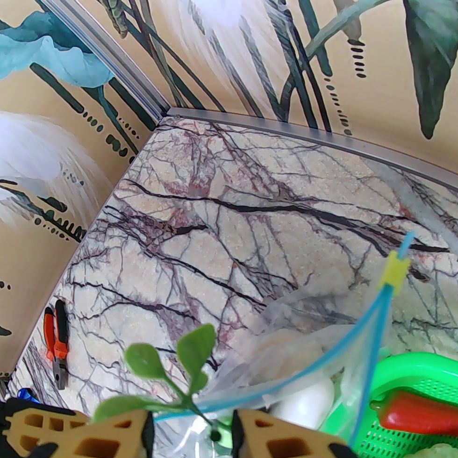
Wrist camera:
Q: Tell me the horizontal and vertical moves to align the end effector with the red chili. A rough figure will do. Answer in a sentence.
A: Jog 18 cm to the right and 14 cm down.
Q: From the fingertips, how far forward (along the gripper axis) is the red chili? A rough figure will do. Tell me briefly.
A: Around 5 cm forward.
